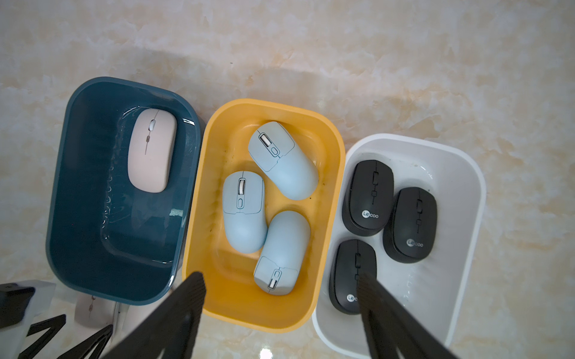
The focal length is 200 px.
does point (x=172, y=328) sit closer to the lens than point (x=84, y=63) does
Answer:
Yes.
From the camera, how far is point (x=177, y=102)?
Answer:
About 23.5 centimeters.
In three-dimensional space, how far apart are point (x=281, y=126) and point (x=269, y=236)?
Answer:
About 13.8 centimeters.
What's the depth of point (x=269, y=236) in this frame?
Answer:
About 27.2 centimeters.
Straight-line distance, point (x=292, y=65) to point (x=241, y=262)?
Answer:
About 27.8 centimeters.
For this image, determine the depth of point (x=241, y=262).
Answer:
About 30.0 centimeters.
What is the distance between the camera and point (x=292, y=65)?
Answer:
About 28.9 centimeters.
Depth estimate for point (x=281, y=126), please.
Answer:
About 26.7 centimeters.
